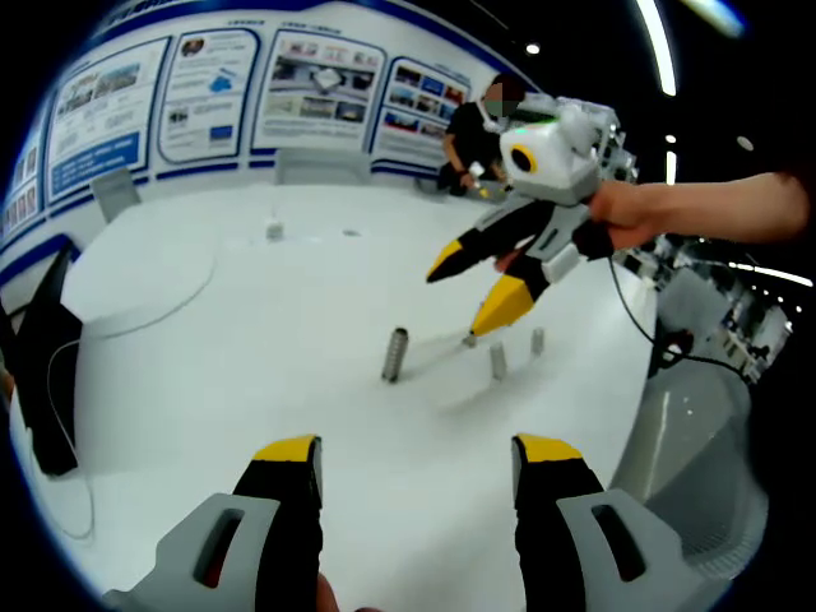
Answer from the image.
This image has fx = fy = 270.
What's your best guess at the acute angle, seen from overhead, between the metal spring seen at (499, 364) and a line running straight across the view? 81 deg
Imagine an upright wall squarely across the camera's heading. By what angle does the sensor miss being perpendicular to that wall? 58 deg
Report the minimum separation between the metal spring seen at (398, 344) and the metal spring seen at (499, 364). 10.7 cm
